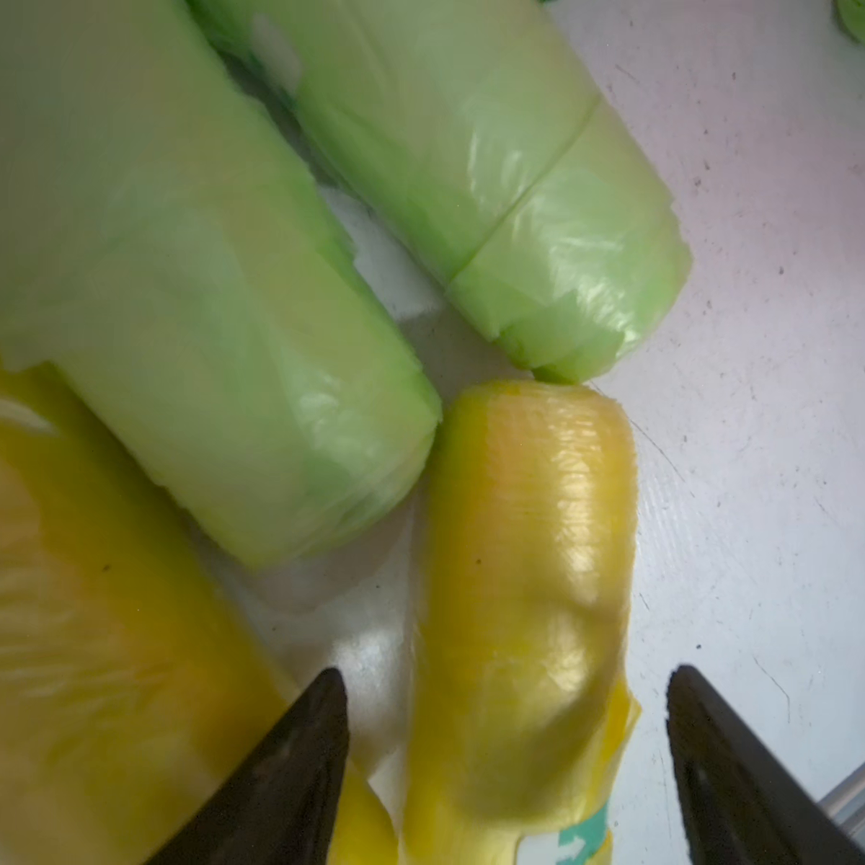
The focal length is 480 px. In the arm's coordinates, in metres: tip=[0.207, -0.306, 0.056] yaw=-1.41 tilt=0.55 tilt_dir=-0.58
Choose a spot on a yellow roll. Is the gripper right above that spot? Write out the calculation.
Yellow roll: at (525, 710)
Spot straight below the gripper: (502, 698)
Error right in the picture: about 0.005 m
Error up in the picture: about -0.003 m
Picture right, in the arm's axes = (cos(yaw), sin(yaw)) = (cos(-1.41), sin(-1.41)) = (0.160, -0.987)
Picture up, in the arm's axes = (-sin(yaw), cos(yaw)) = (0.987, 0.160)
Move = error right * picture right + error up * picture up = 0.005 * (0.160, -0.987) + (-0.003) * (0.987, 0.160) = (-0.002, -0.005) m
Goal = tip + move = (0.207, -0.306) + (-0.002, -0.005) = (0.205, -0.311) m
Distance to move = sqrt((-0.002)^2 + (-0.005)^2) = 0.005 m
Lined up (within 0.02 m)? 0.005 < 0.02, so yes
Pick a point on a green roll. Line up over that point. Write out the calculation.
Green roll: at (453, 112)
Spot straight below the gripper: (502, 698)
Error right in the picture: about -0.009 m
Error up in the picture: about 0.101 m
Picture right, in the arm's axes = (cos(yaw), sin(yaw)) = (cos(-1.41), sin(-1.41)) = (0.160, -0.987)
Picture up, in the arm's axes = (-sin(yaw), cos(yaw)) = (0.987, 0.160)
Move = error right * picture right + error up * picture up = -0.009 * (0.160, -0.987) + 0.101 * (0.987, 0.160) = (0.098, 0.025) m
Goal = tip + move = (0.207, -0.306) + (0.098, 0.025) = (0.305, -0.281) m
Distance to move = sqrt(0.098^2 + 0.025^2) = 0.101 m
Lined up before moving (within 0.02 m)? 0.101 >= 0.02, so no
